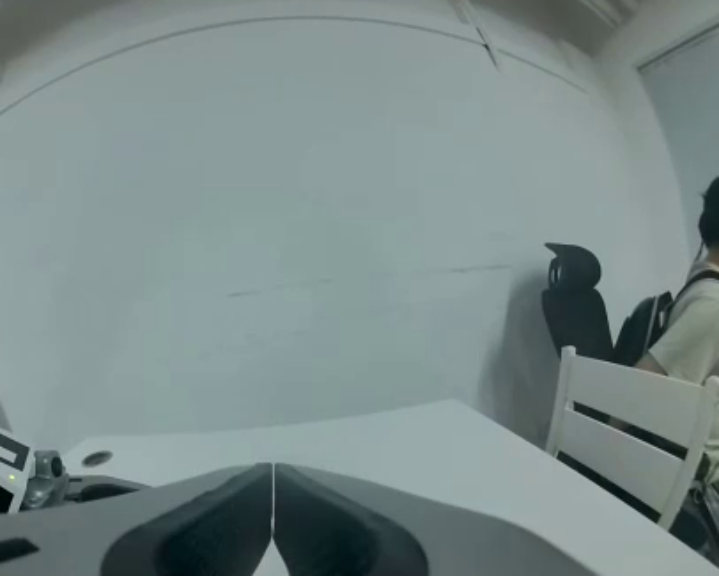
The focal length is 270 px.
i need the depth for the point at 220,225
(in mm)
Around 722 mm

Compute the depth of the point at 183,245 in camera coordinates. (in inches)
Around 26.9 in

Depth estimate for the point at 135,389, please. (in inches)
Around 23.7 in

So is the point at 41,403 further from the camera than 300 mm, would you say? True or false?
True

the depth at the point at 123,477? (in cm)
Around 26.4 cm

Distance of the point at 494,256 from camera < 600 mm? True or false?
False

